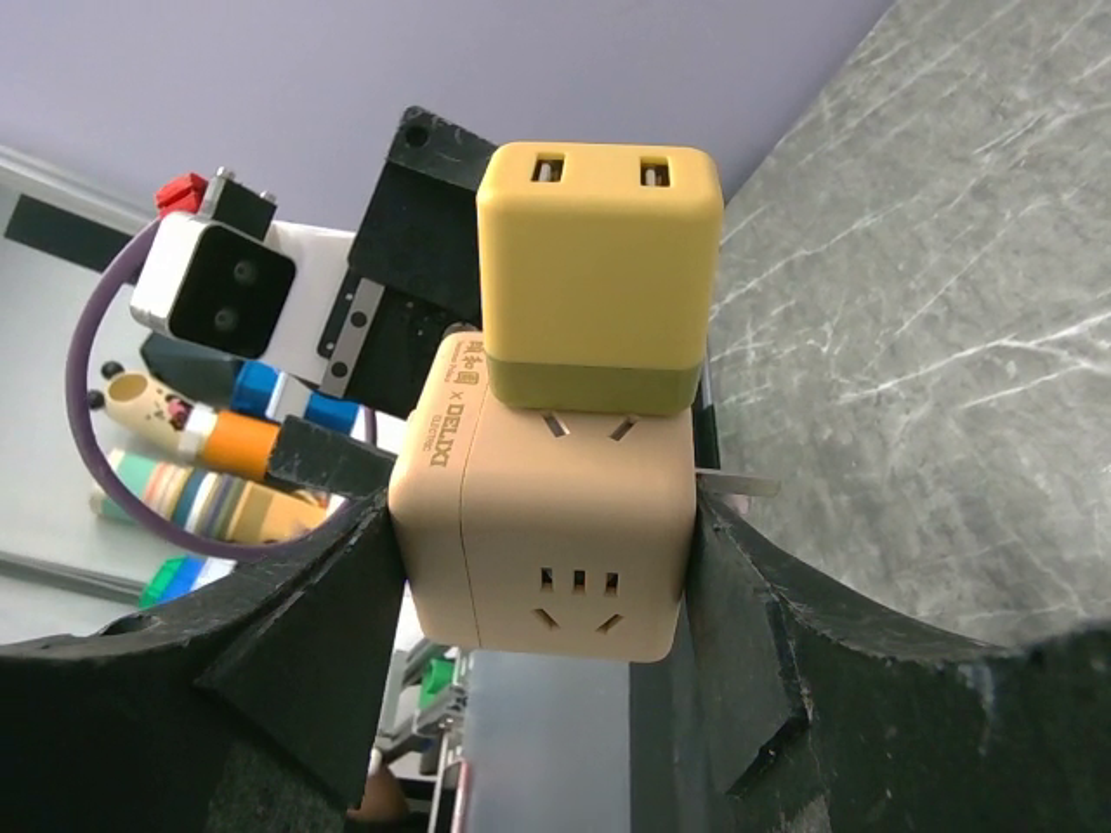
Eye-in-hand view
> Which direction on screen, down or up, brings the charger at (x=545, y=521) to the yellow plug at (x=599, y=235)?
up
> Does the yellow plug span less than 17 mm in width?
No.
